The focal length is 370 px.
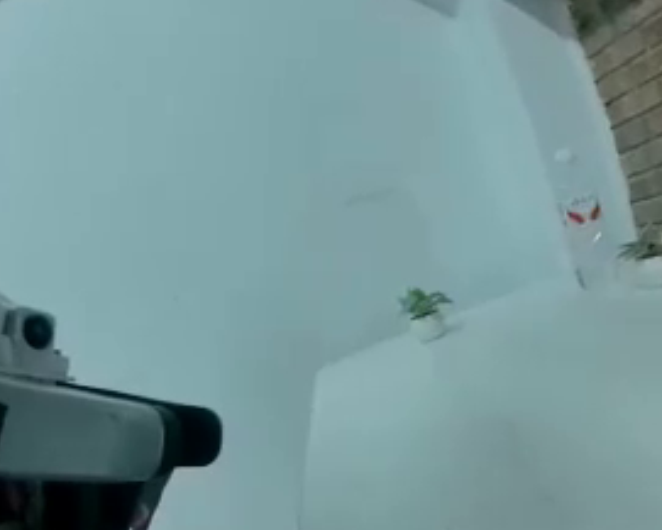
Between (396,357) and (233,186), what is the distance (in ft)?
1.732

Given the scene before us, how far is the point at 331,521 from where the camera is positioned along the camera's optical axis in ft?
0.686

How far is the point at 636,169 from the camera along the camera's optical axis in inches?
26.28

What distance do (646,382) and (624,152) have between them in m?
0.731

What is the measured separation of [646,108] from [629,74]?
0.085 meters

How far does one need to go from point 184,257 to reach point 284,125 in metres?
0.352

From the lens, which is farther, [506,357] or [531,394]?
[506,357]

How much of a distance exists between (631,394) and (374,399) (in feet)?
0.935

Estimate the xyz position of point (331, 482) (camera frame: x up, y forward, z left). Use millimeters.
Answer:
(-168, 263, 7)

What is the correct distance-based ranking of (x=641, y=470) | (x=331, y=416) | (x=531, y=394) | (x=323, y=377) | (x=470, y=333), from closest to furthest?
(x=641, y=470) < (x=531, y=394) < (x=331, y=416) < (x=470, y=333) < (x=323, y=377)

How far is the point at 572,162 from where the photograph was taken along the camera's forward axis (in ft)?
1.672

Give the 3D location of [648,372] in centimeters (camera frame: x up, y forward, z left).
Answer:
(-6.5, 20.6, -23.6)

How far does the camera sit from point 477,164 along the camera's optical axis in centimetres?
84.8

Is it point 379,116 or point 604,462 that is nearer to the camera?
point 604,462

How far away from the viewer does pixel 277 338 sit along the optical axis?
0.818 m

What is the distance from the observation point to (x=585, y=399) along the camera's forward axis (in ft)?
0.700

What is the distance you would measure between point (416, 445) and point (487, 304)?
0.506 m

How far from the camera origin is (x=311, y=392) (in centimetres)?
79.9

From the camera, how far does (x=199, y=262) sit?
33.29 inches

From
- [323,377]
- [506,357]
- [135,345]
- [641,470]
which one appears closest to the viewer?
[641,470]

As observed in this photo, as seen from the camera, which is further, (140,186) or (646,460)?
(140,186)

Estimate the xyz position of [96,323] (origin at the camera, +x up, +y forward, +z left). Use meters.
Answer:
(-0.100, 0.842, 0.544)

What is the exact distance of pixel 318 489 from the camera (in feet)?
0.849
